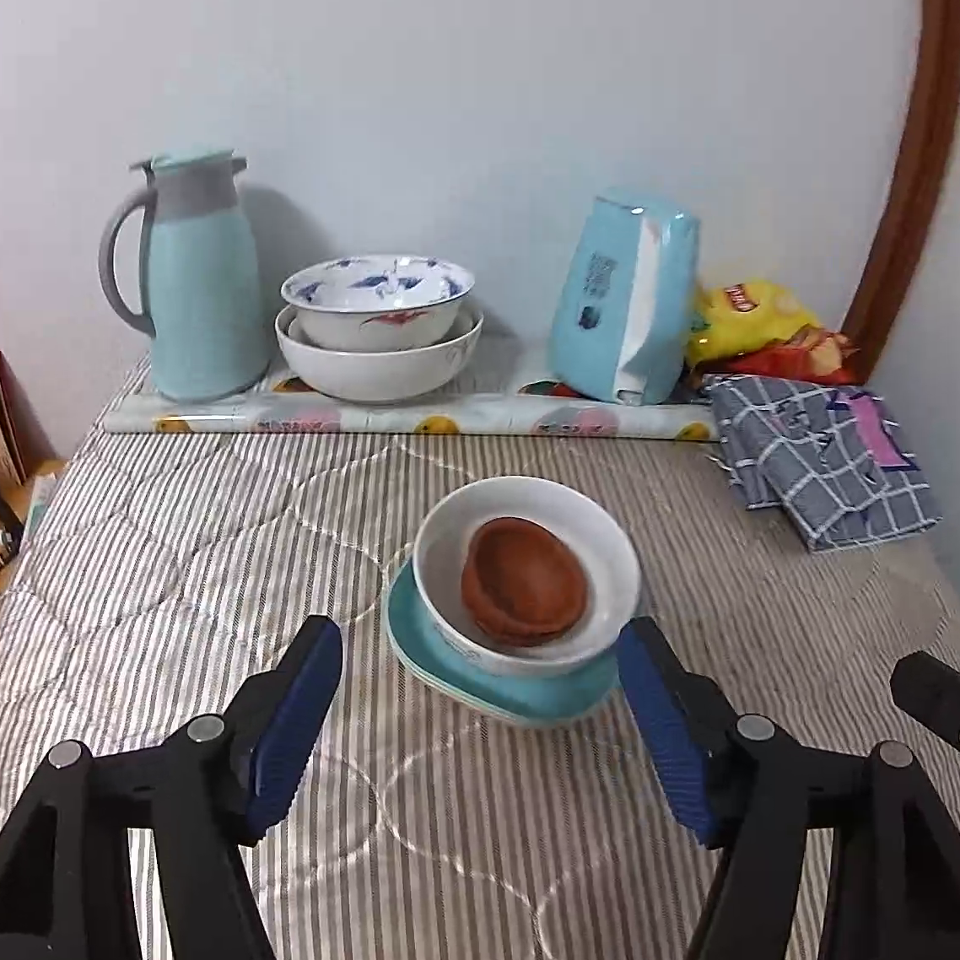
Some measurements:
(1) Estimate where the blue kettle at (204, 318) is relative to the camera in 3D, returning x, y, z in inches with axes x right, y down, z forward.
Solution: (-10.0, -6.3, 16.1)
